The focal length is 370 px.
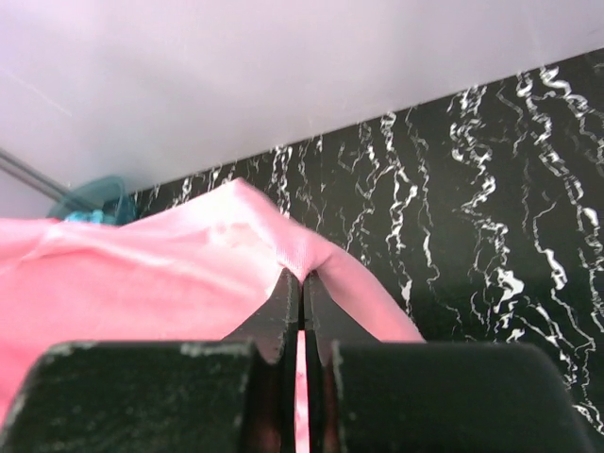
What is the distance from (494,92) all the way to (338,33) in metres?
0.28

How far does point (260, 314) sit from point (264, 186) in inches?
24.86

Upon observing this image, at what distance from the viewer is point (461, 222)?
1.691 ft

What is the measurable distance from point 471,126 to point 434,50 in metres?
0.13

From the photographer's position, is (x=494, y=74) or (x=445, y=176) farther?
(x=494, y=74)

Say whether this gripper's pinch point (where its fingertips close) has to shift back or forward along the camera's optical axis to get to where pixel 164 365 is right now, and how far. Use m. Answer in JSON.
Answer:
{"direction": "back", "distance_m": 0.116}

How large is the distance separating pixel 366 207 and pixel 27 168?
749 millimetres

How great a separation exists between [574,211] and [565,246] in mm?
51

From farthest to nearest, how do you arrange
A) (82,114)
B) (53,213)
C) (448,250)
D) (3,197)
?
(53,213), (3,197), (82,114), (448,250)

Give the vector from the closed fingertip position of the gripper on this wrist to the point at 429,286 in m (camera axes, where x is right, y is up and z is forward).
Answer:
(0.167, -0.055, 0.341)

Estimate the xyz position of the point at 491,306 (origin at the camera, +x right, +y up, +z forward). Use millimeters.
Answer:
(226, -92, 447)

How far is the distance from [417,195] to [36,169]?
2.688 ft

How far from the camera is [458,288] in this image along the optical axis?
47.4cm

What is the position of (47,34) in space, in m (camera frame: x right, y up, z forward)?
(-0.387, 0.294, 0.548)

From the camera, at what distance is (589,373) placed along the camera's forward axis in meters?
0.38

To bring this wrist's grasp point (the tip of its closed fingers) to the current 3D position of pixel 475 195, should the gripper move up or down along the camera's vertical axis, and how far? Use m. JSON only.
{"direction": "up", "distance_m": 0.069}

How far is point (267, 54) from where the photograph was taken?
0.57 m

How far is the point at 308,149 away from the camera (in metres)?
0.72

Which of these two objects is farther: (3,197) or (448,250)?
(3,197)

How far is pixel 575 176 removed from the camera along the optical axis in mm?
481

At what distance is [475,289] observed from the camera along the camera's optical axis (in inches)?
18.29

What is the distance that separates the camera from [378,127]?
0.67 m

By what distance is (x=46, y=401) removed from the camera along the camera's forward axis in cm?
3.1

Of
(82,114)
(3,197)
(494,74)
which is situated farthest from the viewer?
(3,197)

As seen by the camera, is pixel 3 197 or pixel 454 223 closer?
pixel 454 223

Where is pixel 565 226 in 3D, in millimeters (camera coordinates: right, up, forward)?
(324, 6, 456)

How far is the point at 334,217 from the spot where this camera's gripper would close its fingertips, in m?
0.47
